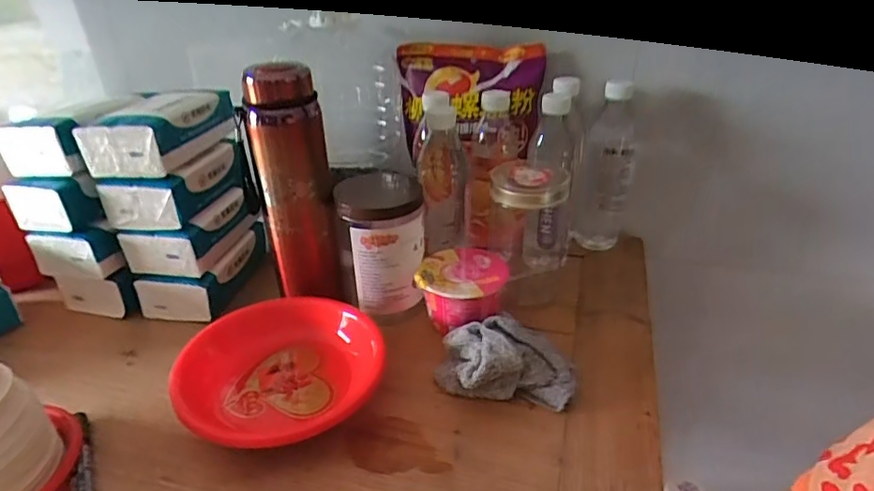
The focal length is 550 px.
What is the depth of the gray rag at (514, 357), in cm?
53.7
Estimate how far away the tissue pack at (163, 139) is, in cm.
60.9
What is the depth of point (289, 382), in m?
0.489
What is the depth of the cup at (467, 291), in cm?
61.9
